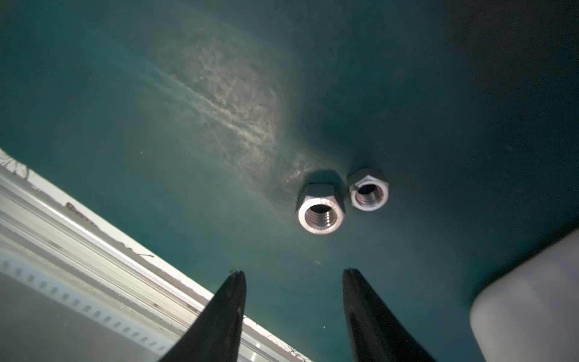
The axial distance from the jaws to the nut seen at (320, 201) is 1 in.
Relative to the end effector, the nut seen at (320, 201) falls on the right.
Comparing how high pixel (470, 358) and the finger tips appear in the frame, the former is lower.
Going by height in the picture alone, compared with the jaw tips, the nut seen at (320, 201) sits higher.
